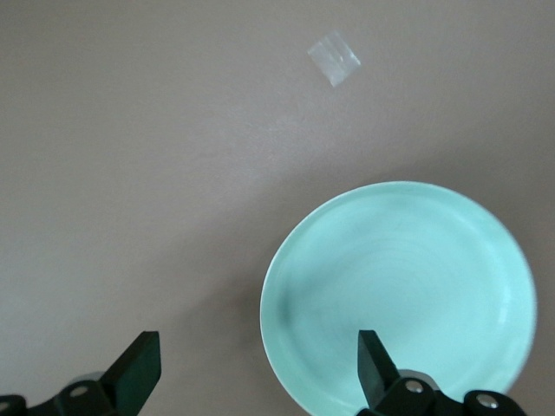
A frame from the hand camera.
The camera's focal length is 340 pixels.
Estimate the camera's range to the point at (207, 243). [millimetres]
~247 millimetres

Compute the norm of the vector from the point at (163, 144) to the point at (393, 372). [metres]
~0.202 metres

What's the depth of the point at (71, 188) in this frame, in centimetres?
~24.5 centimetres

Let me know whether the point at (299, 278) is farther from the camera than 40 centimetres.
Nope

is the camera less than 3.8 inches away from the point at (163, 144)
Nope

